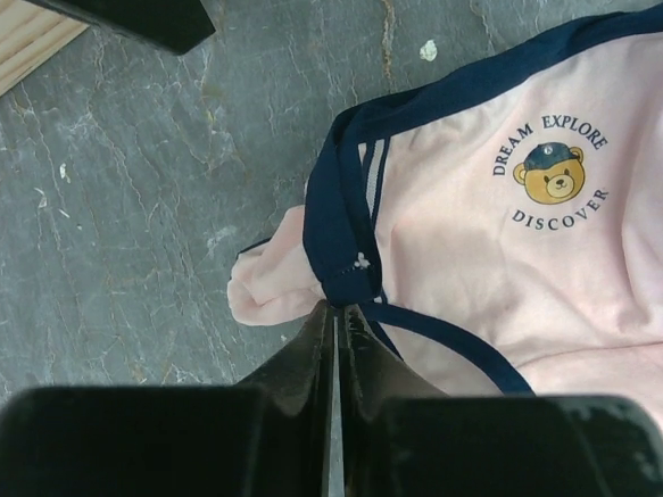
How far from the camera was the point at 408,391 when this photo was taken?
7.6cm

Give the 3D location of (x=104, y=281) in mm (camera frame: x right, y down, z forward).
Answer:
(-125, 18, 247)

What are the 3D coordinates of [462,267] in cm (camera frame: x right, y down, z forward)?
(4.7, 0.7, 15.9)

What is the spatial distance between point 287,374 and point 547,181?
0.121m

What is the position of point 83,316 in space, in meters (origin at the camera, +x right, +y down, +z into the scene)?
(-0.142, 0.039, 0.257)

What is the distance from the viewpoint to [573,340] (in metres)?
0.149

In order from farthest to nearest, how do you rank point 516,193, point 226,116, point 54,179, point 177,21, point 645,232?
1. point 54,179
2. point 226,116
3. point 516,193
4. point 645,232
5. point 177,21

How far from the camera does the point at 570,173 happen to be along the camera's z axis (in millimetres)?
154

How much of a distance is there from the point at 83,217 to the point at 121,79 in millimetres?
78

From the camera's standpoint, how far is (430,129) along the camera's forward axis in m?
0.156

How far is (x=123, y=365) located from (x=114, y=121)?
132mm

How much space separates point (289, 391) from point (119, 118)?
0.203 metres

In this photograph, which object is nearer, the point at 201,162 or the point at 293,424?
the point at 293,424

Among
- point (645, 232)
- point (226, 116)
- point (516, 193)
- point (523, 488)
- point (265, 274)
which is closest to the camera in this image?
point (523, 488)

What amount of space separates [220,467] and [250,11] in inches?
7.95

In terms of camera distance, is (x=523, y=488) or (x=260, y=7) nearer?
(x=523, y=488)

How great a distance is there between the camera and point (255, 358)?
21.6cm

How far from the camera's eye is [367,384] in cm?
8.0

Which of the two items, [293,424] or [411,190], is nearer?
[293,424]

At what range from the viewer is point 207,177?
0.212 metres

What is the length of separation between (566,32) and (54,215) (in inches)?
10.41

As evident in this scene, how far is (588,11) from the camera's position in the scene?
0.482 feet

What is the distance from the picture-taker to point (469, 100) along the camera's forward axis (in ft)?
0.489
